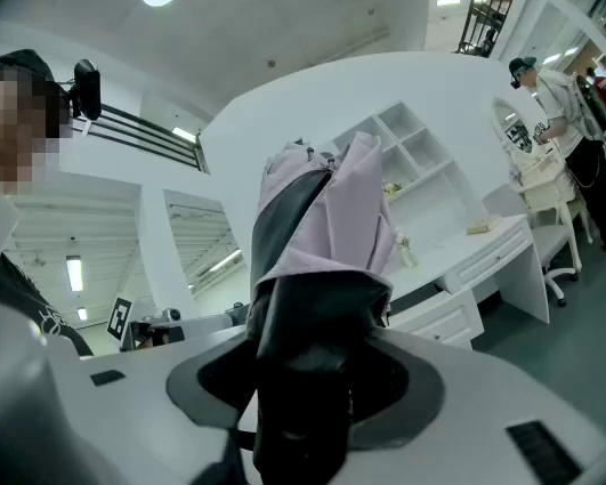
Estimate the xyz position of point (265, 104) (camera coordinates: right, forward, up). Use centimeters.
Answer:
(-50.1, 189.0, 184.1)

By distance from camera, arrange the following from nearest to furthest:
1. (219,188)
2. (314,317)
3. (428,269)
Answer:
(314,317)
(428,269)
(219,188)

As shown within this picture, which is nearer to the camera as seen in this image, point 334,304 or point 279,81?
point 334,304

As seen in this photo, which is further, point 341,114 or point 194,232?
point 194,232

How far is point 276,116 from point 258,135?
12.70 inches

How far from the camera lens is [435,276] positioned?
0.779 meters

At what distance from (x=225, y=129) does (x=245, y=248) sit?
5.901ft

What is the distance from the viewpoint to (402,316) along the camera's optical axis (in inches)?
33.24

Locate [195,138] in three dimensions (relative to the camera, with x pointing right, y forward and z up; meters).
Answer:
(-1.869, 2.424, 1.801)

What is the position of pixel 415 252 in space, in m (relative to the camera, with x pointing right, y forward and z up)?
(0.984, 1.349, -0.094)

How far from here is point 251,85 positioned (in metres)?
2.561

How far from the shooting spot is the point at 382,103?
137.8 cm

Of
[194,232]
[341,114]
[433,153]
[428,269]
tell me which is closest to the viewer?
[428,269]

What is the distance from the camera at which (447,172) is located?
1181mm

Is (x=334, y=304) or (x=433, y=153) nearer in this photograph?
(x=334, y=304)

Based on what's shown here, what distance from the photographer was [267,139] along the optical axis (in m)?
1.861

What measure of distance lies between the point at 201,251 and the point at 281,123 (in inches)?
125.02

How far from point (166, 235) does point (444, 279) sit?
1.992 m

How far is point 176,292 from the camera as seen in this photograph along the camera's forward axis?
110.5 centimetres

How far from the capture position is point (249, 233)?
76.62 inches

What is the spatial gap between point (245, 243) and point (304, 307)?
6.575 feet

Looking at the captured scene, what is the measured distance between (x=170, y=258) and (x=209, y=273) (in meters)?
3.561

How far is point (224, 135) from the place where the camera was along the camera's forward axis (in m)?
2.128
